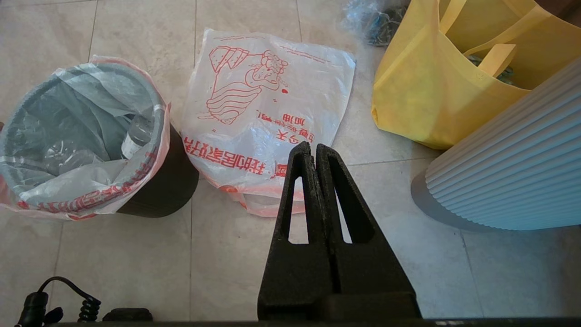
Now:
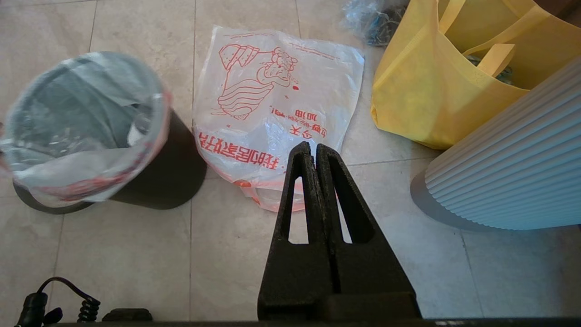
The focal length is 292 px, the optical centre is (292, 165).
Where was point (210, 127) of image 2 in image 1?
[196, 131]
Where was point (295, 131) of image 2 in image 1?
[281, 135]
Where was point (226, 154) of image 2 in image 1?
[211, 159]
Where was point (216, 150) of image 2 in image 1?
[201, 154]
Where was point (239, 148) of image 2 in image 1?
[225, 153]
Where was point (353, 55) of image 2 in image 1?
[345, 58]
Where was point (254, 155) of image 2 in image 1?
[240, 160]
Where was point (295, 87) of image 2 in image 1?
[284, 90]
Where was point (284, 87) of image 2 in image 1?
[272, 91]
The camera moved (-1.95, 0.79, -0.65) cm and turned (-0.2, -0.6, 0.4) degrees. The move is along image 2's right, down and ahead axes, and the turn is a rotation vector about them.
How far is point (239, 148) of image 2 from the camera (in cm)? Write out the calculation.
Match in image 1: (225, 153)
Lens distortion: small
Corrected for the turn = (225, 153) rotated by (0.2, 0.6, -0.4) degrees = (228, 152)
Disparity in x = 228 − 239 = -11 px
Pixels from centre = 228 − 292 = -64 px
Depth = (focal length × move right − pixels from centre × move ahead) / disparity = (292 × (-1.95) − (-64) × (-0.65)) / (-11) = (-569.4 − 41.6) / (-11) = -611 / (-11) = 55.5 cm
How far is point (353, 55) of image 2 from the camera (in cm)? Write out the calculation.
Match in image 1: (345, 58)
Lens distortion: small
Corrected for the turn = (345, 58) rotated by (0.2, 0.6, -0.4) degrees = (347, 56)
Disparity in x = 347 − 353 = -6 px, too small to triangulate
Estimated depth ≈ 73.1 cm
